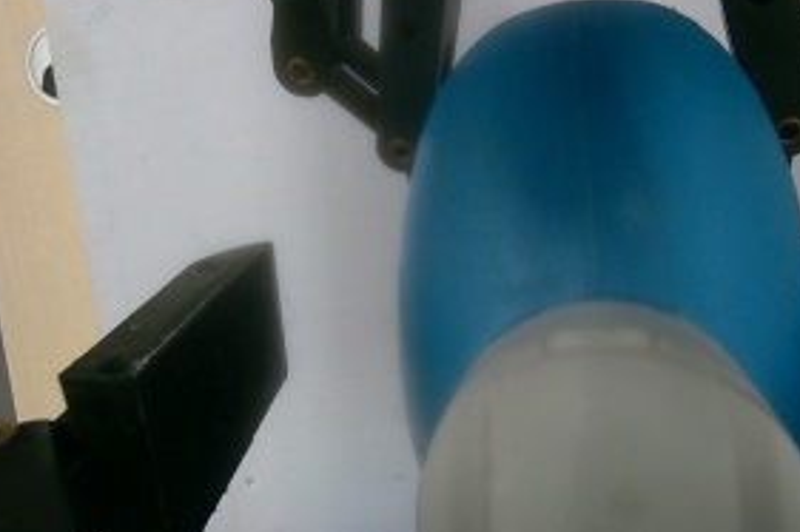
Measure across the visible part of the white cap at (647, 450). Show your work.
True span: about 2.4 cm
Edge pixels: (431, 450), (798, 450)
Span in the image = 798 - 431 = 367 px
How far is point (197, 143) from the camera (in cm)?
38.3
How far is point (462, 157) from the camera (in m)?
0.061
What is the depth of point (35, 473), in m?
0.067
